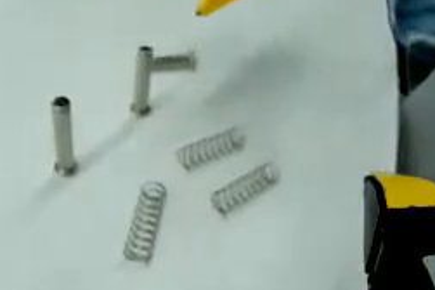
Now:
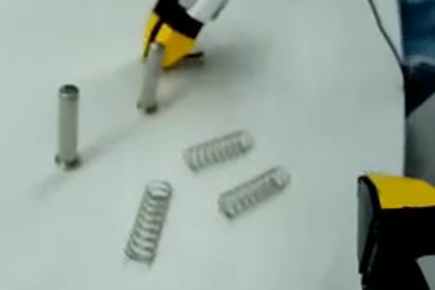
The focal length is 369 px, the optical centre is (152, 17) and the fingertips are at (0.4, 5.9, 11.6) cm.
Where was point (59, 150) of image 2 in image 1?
[57, 158]
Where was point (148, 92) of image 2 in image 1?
[140, 95]
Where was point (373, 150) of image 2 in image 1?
[367, 139]
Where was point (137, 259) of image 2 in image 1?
[135, 259]
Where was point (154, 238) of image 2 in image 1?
[151, 238]
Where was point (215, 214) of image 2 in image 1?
[209, 211]
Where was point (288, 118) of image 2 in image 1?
[282, 112]
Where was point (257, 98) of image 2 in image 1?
[249, 93]
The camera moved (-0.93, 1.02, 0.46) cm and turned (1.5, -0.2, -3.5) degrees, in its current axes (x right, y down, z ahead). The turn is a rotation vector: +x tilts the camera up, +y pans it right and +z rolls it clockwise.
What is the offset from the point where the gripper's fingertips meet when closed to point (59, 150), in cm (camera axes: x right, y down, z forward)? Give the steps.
In image 1: (57, 158)
Lens distortion: too large to triangulate
Estimated depth ≈ 21.3 cm
Right of the camera ≈ -5.7 cm
Down from the camera ≈ 8.2 cm
From the fingertips = (right, down, depth) − fingertips = (-5.7, 8.2, 21.3) − (0.4, 5.9, 11.6) = (-6.1, 2.3, 9.7) cm
Is that point where the fingertips would close? no
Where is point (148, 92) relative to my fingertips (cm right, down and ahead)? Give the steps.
In image 1: (140, 95)
Lens distortion: small
Without the rotation = (140, 95) rotated by (-1.5, 0.2, 3.5) degrees = (136, 104)
Parallax in x = 136 − 148 = -12 px
Pixels from centre = 136 − 152 = -16 px
Depth = (focal length × move right − pixels from centre × move ahead) ÷ parallax = (369 × (-0.93) − (-16) × 0.46) ÷ (-12) = (-343.17 − (-7.36)) ÷ (-12) = -335.81 ÷ (-12) = 28.0 cm
Right of the camera = (x − centre x) × depth ÷ focal length = (148 − 152) × 28.0 ÷ 369 = -0.3 cm
Down from the camera = (y − centre y) × depth ÷ focal length = (92 − 17) × 28.0 ÷ 369 = 5.7 cm
From the fingertips = (right, down, depth) − fingertips = (-0.3, 5.7, 28.0) − (0.4, 5.9, 11.6) = (-0.7, -0.2, 16.4) cm
Is that point where the fingertips would close? no
